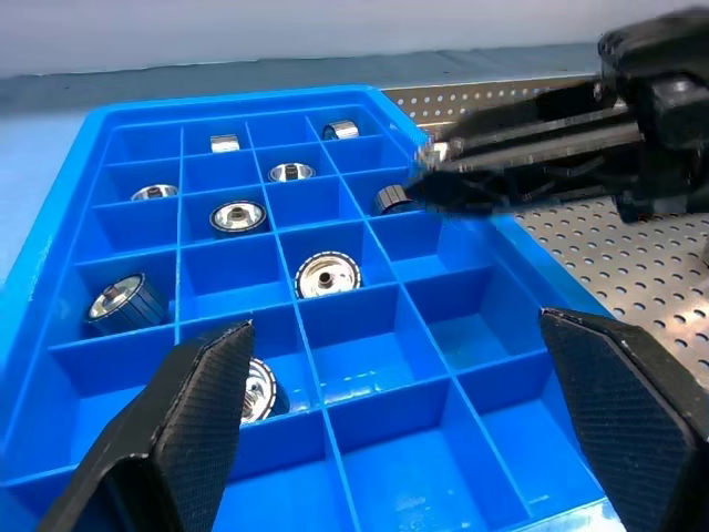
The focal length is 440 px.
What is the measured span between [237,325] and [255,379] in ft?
0.328

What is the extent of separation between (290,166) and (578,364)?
274mm

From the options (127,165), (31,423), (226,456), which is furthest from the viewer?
(127,165)

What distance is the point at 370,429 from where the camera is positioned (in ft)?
0.595

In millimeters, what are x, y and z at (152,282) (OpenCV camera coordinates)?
(-108, 6, 237)

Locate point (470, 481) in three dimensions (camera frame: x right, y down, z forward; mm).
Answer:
(47, 83, 169)

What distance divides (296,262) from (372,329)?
0.065m

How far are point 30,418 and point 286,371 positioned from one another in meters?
0.104

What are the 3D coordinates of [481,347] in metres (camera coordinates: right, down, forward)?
(0.068, 0.040, 0.225)

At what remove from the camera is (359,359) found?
0.723ft

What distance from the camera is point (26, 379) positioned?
156 mm

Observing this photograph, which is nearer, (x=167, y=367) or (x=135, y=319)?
(x=167, y=367)

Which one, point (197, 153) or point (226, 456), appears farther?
point (197, 153)

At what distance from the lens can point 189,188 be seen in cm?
32.0

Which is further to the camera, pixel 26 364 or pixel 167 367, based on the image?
pixel 26 364

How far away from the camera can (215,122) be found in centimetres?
36.5

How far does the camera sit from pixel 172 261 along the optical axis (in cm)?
23.9

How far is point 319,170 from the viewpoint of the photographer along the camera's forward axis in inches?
13.73

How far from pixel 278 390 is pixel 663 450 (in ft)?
0.493

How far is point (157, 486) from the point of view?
2.41 inches

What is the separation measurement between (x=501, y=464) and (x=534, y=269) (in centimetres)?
8.9

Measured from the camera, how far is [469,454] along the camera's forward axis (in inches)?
6.61

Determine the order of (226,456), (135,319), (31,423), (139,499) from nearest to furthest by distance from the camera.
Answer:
(139,499) < (226,456) < (31,423) < (135,319)
